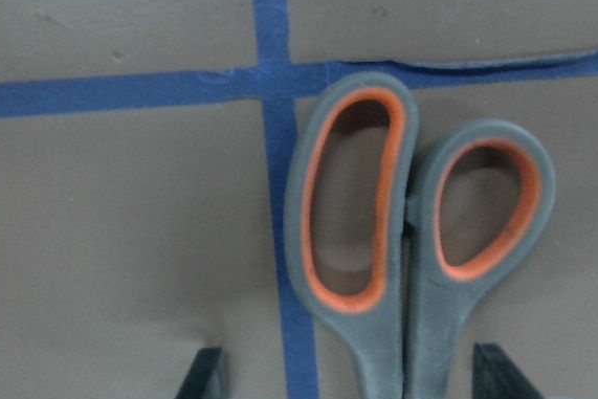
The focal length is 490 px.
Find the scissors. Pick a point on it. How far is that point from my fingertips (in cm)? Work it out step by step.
Where the fingertips would meet: pixel (346, 365), depth ~ 16.0 cm
Scissors: pixel (399, 334), depth ~ 13.9 cm
Forward = object depth - fingertip depth = 13.9 - 16.0 = -2.1 cm
Right of the fingertips ~ 1.4 cm
Down from the fingertips ~ -1.7 cm
Distance = sqrt(forward**2 + right**2 + down**2) = sqrt((-2.1)**2 + 1.4**2 + (-1.7)**2) = 3.0 cm
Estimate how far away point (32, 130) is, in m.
0.14
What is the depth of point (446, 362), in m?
0.14
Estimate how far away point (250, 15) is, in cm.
14.4
